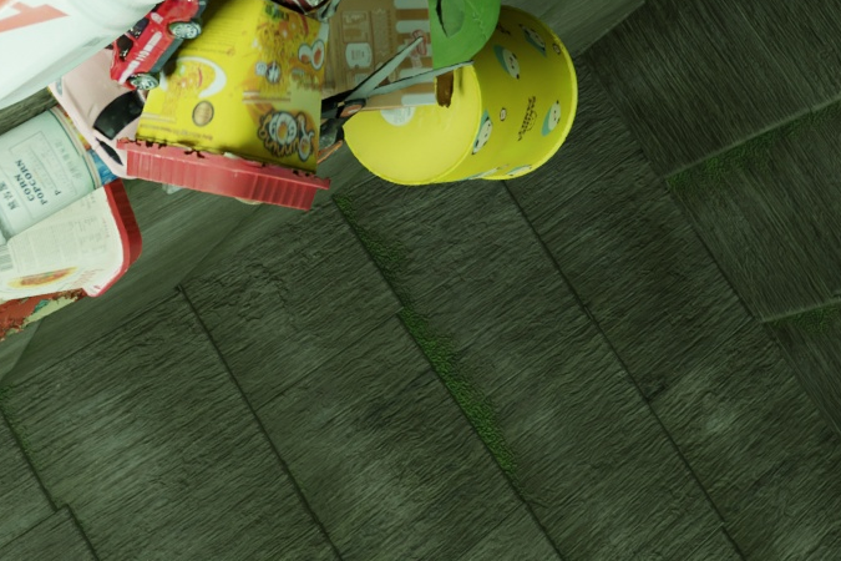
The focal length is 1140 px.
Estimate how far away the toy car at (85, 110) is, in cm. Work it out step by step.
Edge pixels: (68, 72), (137, 177)
Real span ≈ 8.3 cm
Span in pixels = √((137 − 68)² + (177 − 72)²) = 126 px
Depth = focal length × real span / span in pixels = 1140 × 8.3 / 126 = 75.1 cm
